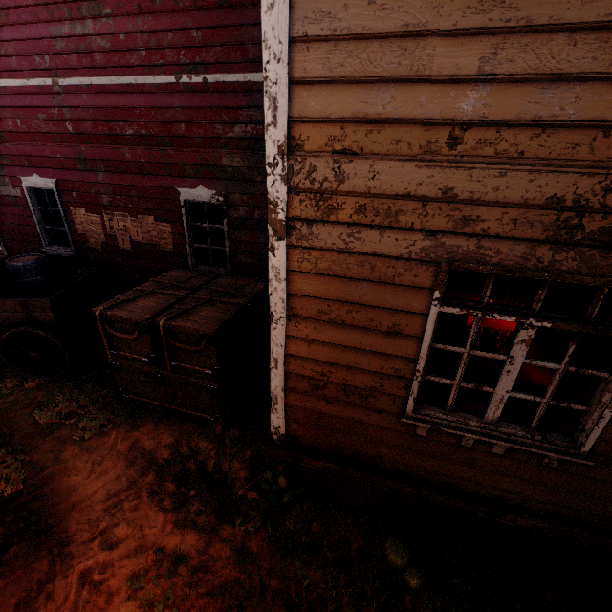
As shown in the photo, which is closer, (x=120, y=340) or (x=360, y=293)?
(x=360, y=293)

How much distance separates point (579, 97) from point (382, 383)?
2306 mm

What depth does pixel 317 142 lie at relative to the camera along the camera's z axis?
212cm

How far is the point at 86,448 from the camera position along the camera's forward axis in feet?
14.9

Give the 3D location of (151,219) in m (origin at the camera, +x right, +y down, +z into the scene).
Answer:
(-3.12, -1.75, 6.18)

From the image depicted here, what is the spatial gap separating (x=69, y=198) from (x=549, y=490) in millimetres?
9114

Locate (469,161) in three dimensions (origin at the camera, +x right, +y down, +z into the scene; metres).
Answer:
(1.03, -0.91, 1.92)

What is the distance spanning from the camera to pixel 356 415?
3.04 metres

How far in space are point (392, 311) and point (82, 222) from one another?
7.26 meters

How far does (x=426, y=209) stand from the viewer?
2098 millimetres

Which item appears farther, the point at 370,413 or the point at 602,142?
the point at 370,413

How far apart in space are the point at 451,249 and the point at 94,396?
6.16 metres

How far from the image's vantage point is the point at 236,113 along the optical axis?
16.1 ft

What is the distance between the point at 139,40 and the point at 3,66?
3108mm

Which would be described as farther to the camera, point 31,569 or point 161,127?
point 161,127

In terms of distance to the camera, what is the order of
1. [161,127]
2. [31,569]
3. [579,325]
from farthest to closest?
[161,127] → [31,569] → [579,325]

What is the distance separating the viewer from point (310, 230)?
2.39 metres

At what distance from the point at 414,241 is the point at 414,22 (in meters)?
1.24

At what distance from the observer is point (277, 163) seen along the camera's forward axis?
221cm

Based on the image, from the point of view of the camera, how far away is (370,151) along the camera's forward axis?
6.73ft

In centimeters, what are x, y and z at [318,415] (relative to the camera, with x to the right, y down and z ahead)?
(13, 114, 319)

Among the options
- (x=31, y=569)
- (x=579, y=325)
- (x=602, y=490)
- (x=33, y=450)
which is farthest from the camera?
(x=33, y=450)

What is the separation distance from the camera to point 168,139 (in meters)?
5.41
